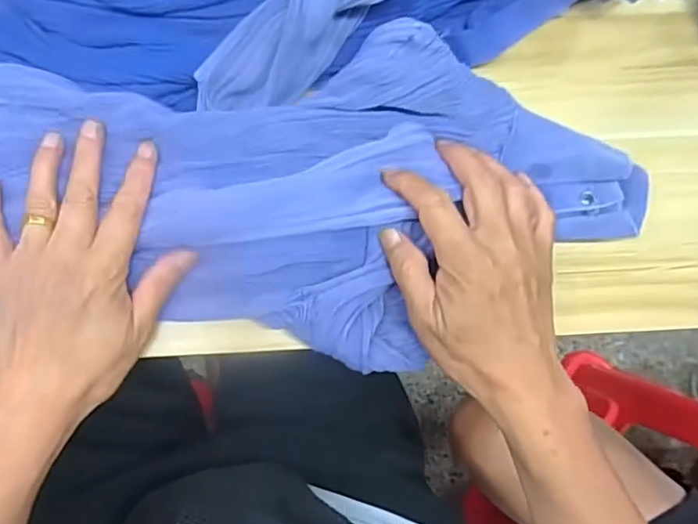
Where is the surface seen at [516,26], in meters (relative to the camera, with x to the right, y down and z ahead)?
(0.115, -0.169, 0.436)

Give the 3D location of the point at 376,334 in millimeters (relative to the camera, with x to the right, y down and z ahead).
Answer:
(16, 49, 386)

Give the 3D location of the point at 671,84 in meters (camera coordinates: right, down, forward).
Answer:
(0.233, -0.131, 0.469)

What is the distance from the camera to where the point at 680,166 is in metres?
0.475

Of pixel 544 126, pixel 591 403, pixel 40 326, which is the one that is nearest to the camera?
pixel 40 326

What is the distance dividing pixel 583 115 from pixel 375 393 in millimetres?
287

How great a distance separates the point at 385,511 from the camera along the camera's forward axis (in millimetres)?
494

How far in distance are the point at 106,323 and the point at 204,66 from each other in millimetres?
172

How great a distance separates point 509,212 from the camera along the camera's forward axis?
386mm

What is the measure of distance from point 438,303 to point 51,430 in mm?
247

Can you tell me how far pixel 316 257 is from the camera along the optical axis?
0.372 meters

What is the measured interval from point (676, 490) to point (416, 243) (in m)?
0.427

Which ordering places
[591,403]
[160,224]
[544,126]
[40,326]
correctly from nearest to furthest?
1. [40,326]
2. [160,224]
3. [544,126]
4. [591,403]

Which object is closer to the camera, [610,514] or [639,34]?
[610,514]

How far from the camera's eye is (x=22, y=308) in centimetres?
31.6

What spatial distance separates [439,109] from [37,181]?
0.878 feet

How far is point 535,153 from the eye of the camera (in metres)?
0.420

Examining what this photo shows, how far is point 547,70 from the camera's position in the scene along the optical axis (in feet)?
1.477

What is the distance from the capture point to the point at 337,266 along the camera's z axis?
14.87 inches

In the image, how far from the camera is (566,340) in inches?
47.94

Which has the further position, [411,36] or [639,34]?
[639,34]

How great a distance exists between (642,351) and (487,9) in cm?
101.6

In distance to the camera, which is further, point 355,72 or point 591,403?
point 591,403
